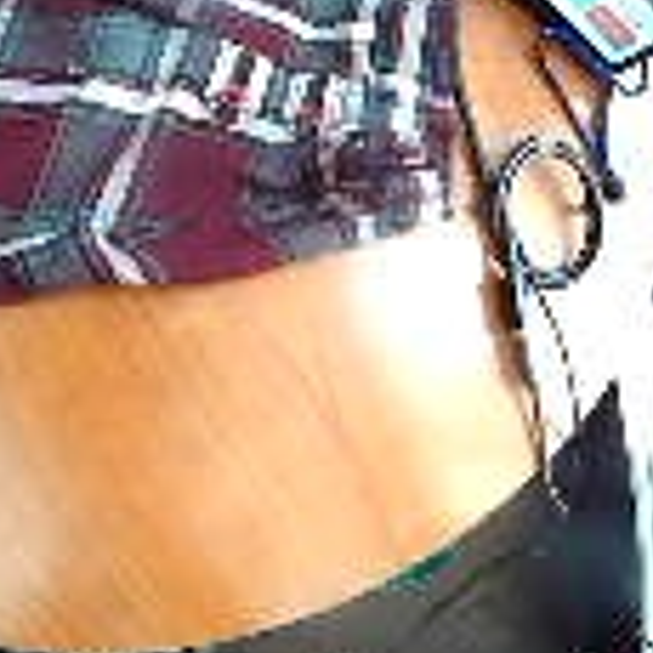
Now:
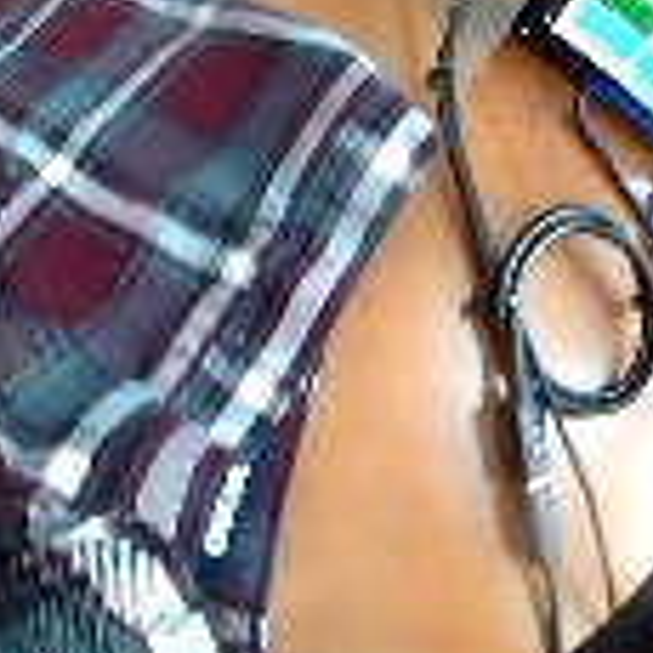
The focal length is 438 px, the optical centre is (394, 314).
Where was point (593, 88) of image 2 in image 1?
[552, 28]
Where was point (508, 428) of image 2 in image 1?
[506, 296]
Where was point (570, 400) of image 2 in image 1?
[540, 275]
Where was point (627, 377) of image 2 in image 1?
[576, 263]
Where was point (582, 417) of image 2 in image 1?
[547, 287]
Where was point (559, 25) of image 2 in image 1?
out of view
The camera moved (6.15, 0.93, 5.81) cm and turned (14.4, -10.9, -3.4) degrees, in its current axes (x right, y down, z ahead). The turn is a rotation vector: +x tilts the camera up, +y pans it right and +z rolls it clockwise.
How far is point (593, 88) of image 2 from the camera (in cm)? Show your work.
Same point in image 1: (552, 28)
Lens distortion: too large to triangulate
Depth by eye ≈ 25.4 cm
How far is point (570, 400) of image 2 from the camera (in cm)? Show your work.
Same point in image 1: (540, 275)
Lens distortion: too large to triangulate
Depth by eye ≈ 18.2 cm
